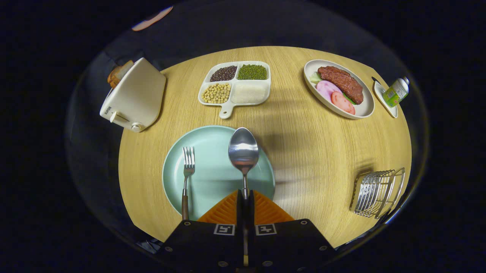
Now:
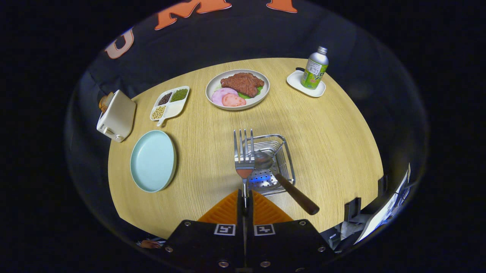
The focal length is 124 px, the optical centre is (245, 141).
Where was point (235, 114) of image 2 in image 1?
[345, 123]
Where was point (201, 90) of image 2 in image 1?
[286, 73]
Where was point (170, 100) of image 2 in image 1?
[236, 76]
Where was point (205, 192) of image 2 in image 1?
hidden
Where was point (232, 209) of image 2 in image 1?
on the gripper
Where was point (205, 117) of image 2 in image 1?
[310, 117]
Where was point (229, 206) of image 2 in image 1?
on the gripper
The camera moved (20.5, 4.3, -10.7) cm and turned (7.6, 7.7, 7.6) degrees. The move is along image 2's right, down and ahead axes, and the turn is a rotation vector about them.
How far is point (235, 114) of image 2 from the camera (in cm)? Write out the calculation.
In image 1: (345, 123)
Lens distortion: too large to triangulate
Estimated depth ≈ 33.7 cm
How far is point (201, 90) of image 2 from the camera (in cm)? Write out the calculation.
In image 1: (286, 73)
Lens distortion: too large to triangulate
Estimated depth ≈ 40.0 cm
